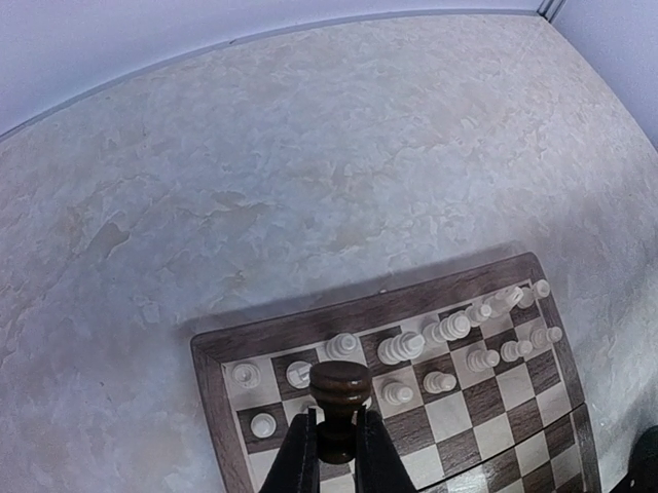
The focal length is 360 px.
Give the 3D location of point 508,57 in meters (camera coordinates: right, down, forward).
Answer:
(0.261, -0.279, 0.439)

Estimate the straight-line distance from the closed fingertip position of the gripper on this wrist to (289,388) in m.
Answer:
0.140

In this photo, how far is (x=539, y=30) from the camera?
1.639 ft

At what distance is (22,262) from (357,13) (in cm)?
51.2

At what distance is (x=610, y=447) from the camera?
0.247 metres

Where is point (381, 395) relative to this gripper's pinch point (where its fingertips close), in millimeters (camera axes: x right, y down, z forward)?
(34, 49, 134)

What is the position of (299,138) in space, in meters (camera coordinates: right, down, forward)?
(-0.028, -0.102, 0.329)

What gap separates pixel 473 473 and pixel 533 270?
173 mm

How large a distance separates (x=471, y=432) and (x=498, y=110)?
35.3 cm

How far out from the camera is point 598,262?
1.061 feet

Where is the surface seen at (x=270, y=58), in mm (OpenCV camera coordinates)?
(-67, -213, 369)

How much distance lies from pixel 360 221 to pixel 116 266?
0.683 feet

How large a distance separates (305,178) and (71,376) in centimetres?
26.1

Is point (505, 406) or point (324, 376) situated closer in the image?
point (324, 376)

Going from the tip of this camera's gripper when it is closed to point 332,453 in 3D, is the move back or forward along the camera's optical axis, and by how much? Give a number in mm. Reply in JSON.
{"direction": "back", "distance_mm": 22}

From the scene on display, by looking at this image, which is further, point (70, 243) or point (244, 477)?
point (70, 243)

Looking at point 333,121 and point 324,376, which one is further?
point 333,121

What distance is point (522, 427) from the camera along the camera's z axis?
0.227 meters

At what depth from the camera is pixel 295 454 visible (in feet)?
0.231

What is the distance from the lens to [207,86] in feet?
1.127

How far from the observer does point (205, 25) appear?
36.7 cm

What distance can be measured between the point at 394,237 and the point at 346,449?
238 mm

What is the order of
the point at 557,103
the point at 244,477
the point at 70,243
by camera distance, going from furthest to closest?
the point at 557,103 → the point at 70,243 → the point at 244,477

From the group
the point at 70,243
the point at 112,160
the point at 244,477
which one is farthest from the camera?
the point at 112,160

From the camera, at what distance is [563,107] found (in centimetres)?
41.6

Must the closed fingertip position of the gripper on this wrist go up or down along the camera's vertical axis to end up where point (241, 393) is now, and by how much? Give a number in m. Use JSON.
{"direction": "down", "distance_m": 0.045}

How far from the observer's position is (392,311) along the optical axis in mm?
252
